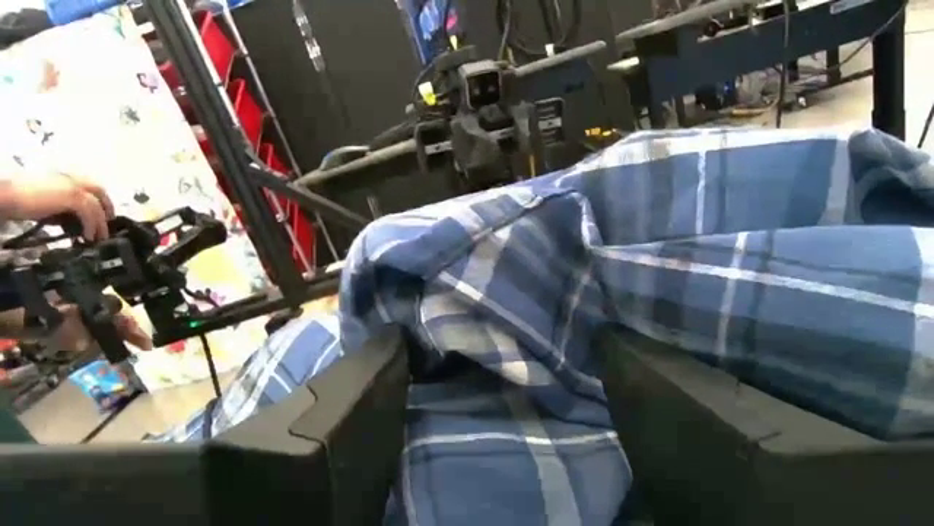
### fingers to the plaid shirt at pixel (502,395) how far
1.2 cm

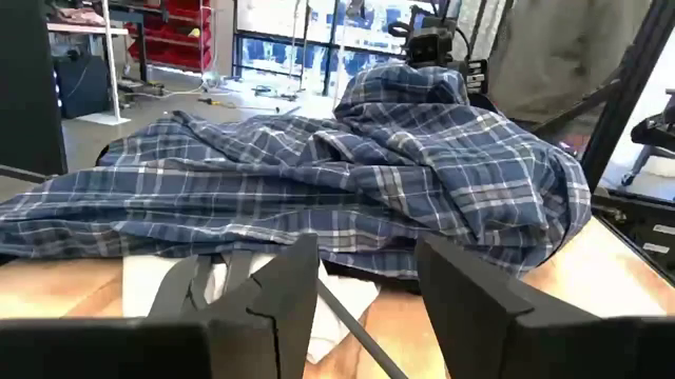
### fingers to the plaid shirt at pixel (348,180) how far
27.8 cm

